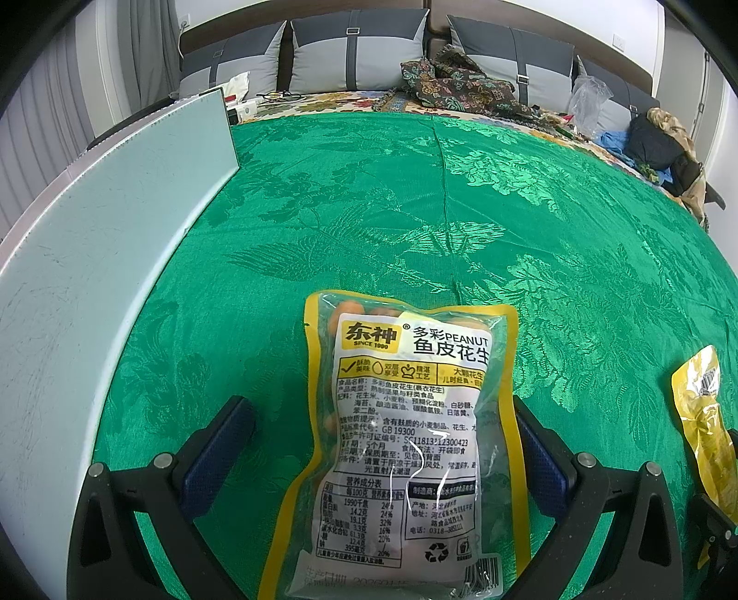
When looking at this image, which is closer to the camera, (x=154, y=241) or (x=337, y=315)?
(x=337, y=315)

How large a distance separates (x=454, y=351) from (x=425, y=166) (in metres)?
0.210

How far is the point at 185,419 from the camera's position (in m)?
0.105

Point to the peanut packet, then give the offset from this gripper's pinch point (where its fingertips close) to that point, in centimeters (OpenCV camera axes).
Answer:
(411, 443), offset (1.2, 0.3, -5.3)

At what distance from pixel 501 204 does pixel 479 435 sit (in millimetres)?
192

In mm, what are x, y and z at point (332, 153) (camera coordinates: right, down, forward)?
(-42, -171, 262)

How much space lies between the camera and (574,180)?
0.255 m

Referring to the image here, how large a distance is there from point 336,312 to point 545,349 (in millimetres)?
105

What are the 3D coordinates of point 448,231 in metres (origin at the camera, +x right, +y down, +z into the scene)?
(0.051, -0.057, 0.179)

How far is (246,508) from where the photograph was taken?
8.5 cm

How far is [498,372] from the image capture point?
0.321 ft

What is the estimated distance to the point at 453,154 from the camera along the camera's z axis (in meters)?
0.263

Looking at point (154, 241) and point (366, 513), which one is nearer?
point (366, 513)

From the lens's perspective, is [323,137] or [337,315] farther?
[323,137]

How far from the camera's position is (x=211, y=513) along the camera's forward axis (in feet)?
0.266

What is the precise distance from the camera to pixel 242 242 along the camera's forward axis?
17.6 centimetres

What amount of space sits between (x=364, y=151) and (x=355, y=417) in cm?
27.2

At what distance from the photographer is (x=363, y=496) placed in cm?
6.9
